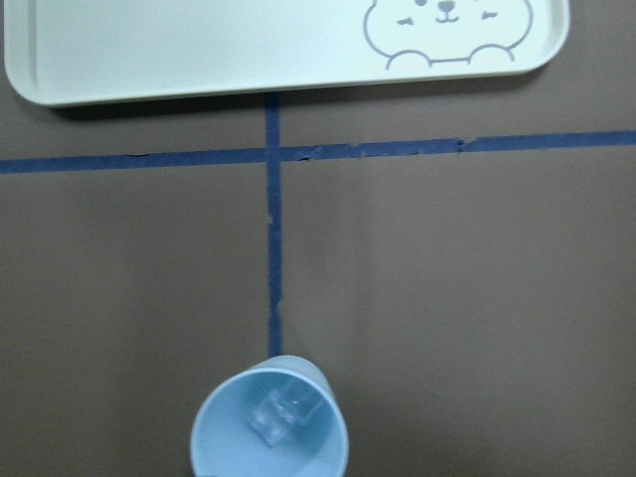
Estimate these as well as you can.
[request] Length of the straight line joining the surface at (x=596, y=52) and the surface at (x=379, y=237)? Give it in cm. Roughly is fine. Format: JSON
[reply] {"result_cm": 19}
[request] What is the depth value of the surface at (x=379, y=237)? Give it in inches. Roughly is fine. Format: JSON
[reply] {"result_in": 12}
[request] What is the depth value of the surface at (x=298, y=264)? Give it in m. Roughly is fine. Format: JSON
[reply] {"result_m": 0.31}
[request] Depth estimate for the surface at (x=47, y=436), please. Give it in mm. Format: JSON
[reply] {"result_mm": 314}
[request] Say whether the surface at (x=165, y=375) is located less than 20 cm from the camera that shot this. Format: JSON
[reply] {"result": false}
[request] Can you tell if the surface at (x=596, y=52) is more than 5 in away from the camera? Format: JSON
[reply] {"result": true}
